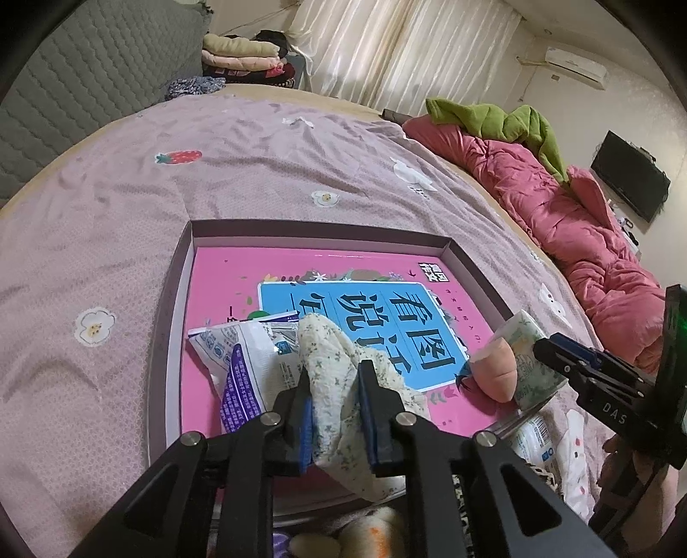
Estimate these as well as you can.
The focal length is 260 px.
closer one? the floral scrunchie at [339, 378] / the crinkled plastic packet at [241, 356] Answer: The floral scrunchie sits closer.
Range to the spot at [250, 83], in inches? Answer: 43.5 in from the camera.
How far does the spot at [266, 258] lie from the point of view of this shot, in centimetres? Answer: The spot at [266, 258] sits about 23.1 cm away.
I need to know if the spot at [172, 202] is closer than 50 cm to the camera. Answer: Yes
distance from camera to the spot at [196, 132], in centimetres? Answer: Somewhere near 36.4 cm.
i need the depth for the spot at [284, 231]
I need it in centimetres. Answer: I'd say 23.7 cm.
